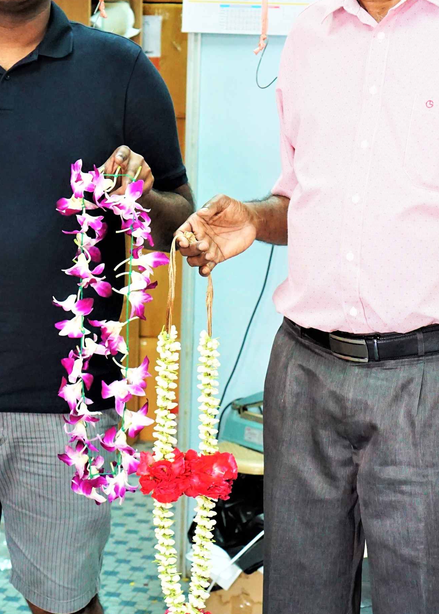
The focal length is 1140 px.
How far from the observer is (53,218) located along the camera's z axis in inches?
81.5

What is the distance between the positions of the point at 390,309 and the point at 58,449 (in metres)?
0.72

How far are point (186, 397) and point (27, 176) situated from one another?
4.74ft

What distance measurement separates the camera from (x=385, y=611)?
72.5 inches

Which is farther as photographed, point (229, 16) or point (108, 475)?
point (229, 16)

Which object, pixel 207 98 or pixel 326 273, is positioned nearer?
pixel 326 273

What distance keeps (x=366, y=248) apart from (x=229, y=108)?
1.62m

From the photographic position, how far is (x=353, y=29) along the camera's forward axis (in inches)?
72.9

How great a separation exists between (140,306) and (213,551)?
1.51 metres

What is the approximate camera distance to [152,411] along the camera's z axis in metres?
4.97

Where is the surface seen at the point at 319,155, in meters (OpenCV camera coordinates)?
(0.16, -0.25, 1.85)

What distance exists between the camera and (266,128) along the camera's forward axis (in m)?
3.30

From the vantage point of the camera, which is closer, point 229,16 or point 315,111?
point 315,111

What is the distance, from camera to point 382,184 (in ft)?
5.85

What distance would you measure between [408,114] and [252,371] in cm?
173

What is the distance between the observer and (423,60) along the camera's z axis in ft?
5.83

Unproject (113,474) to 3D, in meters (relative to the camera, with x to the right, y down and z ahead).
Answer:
(-0.20, 0.31, 2.11)

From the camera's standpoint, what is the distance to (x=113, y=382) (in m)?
1.95

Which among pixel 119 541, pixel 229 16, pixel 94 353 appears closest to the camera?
pixel 94 353

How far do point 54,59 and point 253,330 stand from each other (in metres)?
1.45

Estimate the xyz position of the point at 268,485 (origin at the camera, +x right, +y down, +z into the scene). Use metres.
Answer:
(0.08, 0.31, 1.96)

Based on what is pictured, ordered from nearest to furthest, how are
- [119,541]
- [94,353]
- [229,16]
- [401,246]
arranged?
1. [401,246]
2. [94,353]
3. [229,16]
4. [119,541]

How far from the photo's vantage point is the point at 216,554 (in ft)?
10.6
